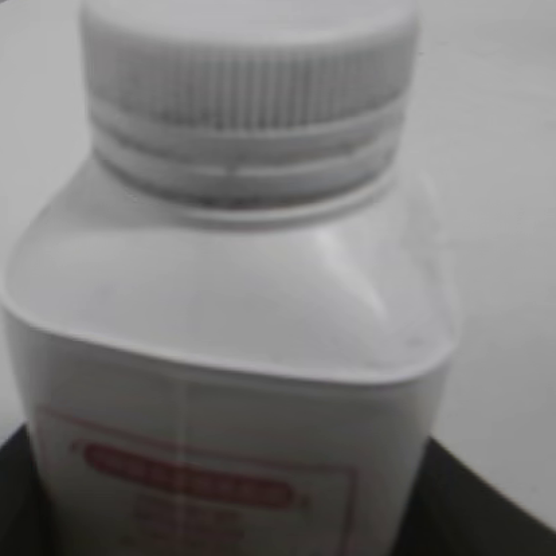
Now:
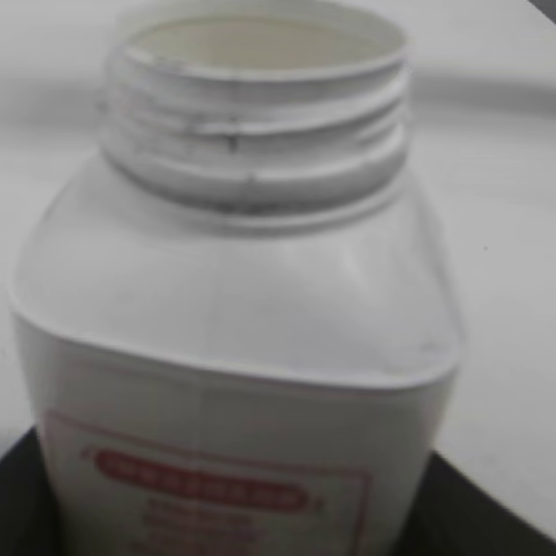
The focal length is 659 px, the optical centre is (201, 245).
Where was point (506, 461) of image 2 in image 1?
out of view
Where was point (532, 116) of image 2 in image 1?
out of view
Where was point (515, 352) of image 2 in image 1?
out of view
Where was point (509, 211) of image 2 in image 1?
out of view
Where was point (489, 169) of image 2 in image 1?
out of view
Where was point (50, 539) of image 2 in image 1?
on the gripper
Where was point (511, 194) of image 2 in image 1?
out of view
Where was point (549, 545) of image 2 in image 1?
on the gripper
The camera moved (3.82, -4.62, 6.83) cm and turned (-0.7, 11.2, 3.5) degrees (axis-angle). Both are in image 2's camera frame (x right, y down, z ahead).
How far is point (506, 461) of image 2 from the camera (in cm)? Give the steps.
In image 1: out of view, so can't triangulate
Depth by eye ≈ 16.3 cm
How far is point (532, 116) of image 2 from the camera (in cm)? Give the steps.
In image 1: out of view, so can't triangulate
Depth by eye ≈ 33.6 cm
